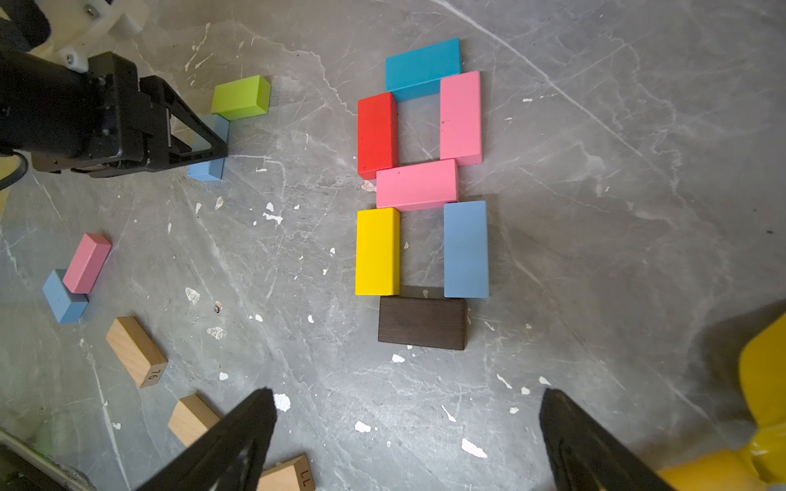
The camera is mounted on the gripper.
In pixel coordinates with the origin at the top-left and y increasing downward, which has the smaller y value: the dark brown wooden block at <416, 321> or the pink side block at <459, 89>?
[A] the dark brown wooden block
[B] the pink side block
[B] the pink side block
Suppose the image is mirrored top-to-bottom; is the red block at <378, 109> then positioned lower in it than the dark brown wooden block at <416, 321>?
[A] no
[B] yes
[B] yes
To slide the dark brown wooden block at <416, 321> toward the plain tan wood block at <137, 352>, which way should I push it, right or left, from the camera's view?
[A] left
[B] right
[A] left
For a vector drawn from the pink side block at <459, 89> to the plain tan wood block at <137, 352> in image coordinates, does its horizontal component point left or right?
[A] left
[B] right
[A] left
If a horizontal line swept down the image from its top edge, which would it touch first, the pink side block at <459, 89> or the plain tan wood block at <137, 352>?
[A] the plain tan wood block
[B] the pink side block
[B] the pink side block
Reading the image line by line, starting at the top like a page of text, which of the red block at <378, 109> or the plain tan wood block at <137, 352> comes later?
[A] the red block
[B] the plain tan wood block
[B] the plain tan wood block
